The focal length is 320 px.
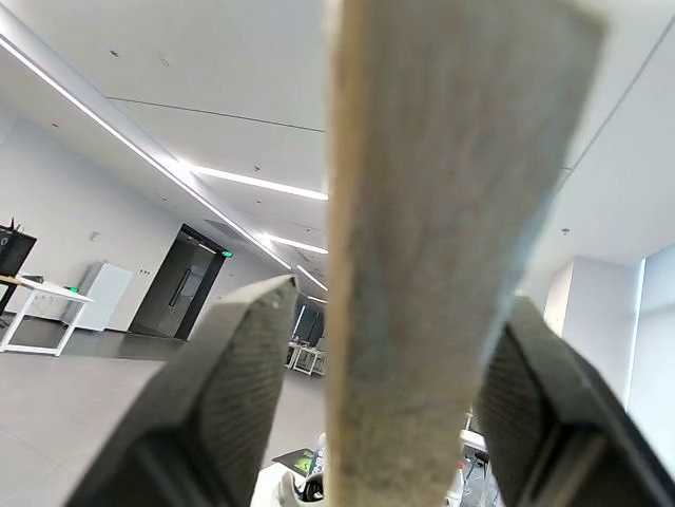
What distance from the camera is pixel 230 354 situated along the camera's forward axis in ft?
0.197

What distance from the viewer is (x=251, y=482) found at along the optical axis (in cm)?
6.8

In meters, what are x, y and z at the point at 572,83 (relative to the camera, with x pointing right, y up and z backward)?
(0.030, 0.025, -0.042)

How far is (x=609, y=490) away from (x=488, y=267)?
0.037 metres

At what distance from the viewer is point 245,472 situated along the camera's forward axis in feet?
0.217

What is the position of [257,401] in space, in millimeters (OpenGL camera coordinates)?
(-20, -29, -71)

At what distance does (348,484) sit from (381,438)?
0.066ft

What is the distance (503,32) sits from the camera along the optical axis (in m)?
0.043

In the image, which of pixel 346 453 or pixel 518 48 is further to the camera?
pixel 346 453

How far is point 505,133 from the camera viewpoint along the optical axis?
46mm

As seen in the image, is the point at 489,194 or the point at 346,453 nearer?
the point at 489,194

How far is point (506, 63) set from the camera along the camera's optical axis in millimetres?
44

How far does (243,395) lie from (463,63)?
68mm

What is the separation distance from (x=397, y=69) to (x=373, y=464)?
0.266 ft

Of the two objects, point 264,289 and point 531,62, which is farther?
point 264,289

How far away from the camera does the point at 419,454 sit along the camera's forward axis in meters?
0.070

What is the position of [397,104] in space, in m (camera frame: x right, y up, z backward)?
(0.007, 0.024, -0.047)

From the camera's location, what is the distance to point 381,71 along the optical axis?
0.045 meters

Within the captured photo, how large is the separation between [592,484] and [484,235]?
0.138ft

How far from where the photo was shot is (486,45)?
4.4cm
